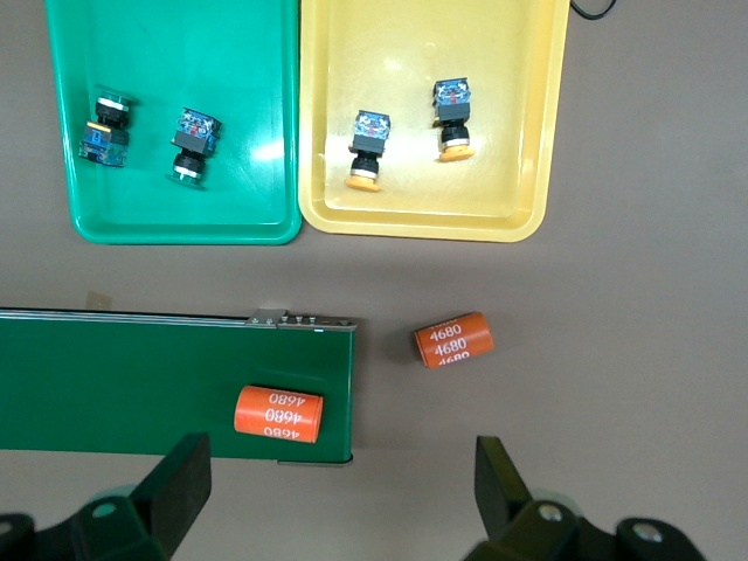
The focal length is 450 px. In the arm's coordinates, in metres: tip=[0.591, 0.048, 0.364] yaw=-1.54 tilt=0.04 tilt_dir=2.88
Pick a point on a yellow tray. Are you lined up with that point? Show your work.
Yellow tray: at (378, 55)
Going straight down, the gripper lands at: (368, 285)
Offset right in the picture ≈ 0.014 m
Offset up in the picture ≈ 0.251 m
Picture right, in the arm's axes = (cos(yaw), sin(yaw)) = (cos(-1.54), sin(-1.54)) = (0.031, -1.000)
Picture up, in the arm's axes = (-sin(yaw), cos(yaw)) = (1.000, 0.031)
Move = offset right × picture right + offset up × picture up = 0.014 × (0.031, -1.000) + 0.251 × (1.000, 0.031) = (0.251, -0.006) m
Target = tip + move = (0.591, 0.048) + (0.251, -0.006) = (0.842, 0.042) m
Length of the move = √(0.251² + (-0.006)²) = 0.251 m
Lined up (within 0.02 m)? 0.251 ≥ 0.02, so no
